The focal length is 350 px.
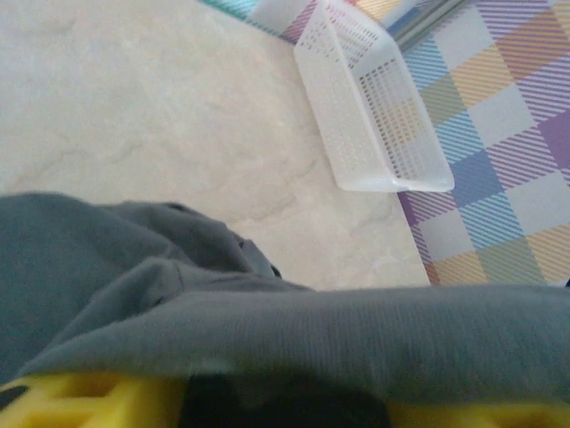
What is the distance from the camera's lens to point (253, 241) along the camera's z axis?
1.322 feet

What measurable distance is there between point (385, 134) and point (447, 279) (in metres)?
0.33

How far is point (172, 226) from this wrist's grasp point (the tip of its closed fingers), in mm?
209

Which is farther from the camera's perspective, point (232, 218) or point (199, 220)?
point (232, 218)

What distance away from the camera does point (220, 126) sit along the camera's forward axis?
0.44 metres

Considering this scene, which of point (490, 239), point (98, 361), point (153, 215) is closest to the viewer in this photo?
point (98, 361)

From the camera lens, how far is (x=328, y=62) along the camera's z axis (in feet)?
1.75

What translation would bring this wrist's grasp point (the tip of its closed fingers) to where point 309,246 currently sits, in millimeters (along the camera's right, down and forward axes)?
(39, 7, 374)

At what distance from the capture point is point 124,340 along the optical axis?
6.3 cm

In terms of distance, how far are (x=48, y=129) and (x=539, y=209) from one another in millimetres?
723

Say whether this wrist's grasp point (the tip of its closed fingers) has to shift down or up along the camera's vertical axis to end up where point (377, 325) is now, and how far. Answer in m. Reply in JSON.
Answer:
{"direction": "up", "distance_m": 0.017}

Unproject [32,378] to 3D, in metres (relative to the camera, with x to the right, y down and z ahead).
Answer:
(-0.047, 0.031, 0.066)

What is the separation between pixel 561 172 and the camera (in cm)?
58.2

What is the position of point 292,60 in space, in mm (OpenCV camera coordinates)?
(23, -275, 620)

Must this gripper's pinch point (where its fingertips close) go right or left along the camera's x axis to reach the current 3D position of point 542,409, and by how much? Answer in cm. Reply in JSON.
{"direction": "right", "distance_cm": 4.1}

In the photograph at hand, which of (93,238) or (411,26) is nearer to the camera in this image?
(93,238)

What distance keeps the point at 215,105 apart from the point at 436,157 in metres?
0.43

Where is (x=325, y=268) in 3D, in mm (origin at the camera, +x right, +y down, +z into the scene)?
(61, 72, 471)

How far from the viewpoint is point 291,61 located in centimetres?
61.4

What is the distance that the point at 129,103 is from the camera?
35.8 cm

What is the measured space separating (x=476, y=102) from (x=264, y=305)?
0.75m

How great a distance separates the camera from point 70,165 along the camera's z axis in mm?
296

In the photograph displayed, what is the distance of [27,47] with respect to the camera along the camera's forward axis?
12.12 inches

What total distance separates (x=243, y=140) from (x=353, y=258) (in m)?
0.23

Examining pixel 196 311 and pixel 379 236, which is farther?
pixel 379 236

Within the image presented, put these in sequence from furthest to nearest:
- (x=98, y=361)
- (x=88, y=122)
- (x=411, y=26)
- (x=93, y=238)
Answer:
(x=411, y=26)
(x=88, y=122)
(x=93, y=238)
(x=98, y=361)

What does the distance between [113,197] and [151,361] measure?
28.3 cm
